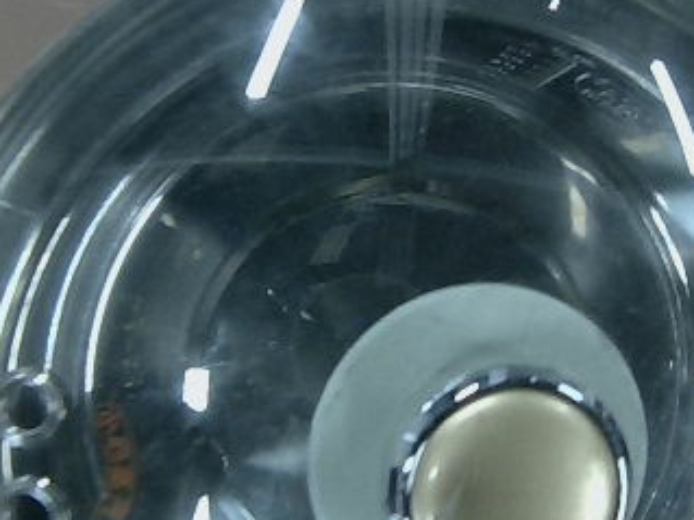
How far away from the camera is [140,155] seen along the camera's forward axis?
0.251 metres

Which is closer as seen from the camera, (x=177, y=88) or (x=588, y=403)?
(x=588, y=403)

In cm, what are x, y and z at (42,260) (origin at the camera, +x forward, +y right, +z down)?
(24.2, -7.0, 0.0)

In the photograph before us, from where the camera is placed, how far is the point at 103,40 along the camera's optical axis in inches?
8.86

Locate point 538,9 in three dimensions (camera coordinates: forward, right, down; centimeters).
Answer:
(24.7, 4.7, -6.2)

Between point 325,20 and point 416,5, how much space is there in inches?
0.90

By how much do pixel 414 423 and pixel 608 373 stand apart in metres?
0.041

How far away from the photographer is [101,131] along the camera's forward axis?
0.238m

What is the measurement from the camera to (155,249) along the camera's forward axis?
0.892 feet

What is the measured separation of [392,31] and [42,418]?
0.418 ft

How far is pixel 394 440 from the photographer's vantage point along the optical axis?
0.599 ft

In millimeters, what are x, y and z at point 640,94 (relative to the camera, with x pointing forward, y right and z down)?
(258, 77, -44)

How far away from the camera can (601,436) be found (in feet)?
0.567

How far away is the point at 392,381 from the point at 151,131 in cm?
9.7

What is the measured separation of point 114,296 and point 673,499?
0.166 meters

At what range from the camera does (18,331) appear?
242 mm

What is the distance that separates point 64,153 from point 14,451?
0.070 metres

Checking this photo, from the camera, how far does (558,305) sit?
195 millimetres

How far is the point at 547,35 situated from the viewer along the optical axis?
0.829ft
